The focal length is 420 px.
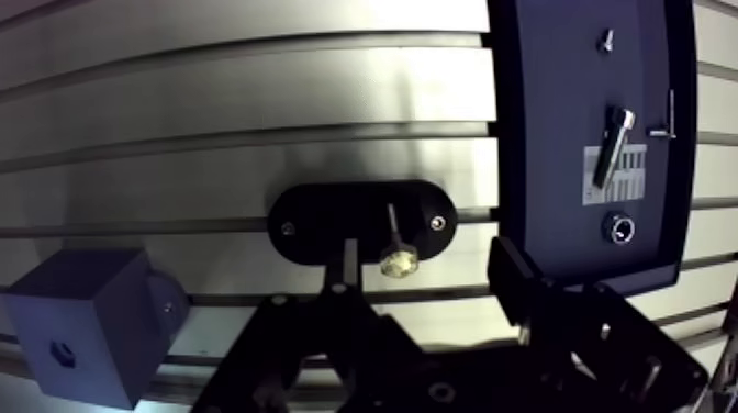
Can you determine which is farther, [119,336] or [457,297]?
[457,297]

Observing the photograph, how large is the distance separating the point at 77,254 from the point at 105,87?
110mm

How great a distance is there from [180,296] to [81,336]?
0.074m

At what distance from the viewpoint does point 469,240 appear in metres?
0.241

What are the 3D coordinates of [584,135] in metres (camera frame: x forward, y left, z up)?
(0.216, -0.134, 0.044)

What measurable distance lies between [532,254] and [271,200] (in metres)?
0.156

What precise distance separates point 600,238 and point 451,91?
0.133m

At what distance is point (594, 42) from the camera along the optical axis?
199 mm

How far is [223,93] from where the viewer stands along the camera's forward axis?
0.216 meters

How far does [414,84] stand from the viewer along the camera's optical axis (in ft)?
0.706

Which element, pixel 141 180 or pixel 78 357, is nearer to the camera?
pixel 78 357

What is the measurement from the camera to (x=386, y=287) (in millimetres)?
249

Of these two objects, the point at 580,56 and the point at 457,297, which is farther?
the point at 457,297

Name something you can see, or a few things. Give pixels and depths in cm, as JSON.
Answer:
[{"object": "grey ruled label", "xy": [616, 181], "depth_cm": 22.4}, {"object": "slim pin", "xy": [392, 233], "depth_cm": 21.2}, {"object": "table", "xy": [220, 98], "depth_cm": 21.7}, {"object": "blue tray", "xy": [548, 120], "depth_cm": 21.4}, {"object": "small screw", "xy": [604, 41], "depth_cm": 19.6}, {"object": "black oval plate", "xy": [312, 220], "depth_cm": 22.5}]

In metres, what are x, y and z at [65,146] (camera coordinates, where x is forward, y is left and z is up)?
(0.222, 0.184, 0.041)

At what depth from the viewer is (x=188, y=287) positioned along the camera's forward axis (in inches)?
9.84

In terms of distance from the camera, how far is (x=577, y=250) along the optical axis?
0.776 feet

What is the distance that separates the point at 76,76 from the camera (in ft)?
0.707
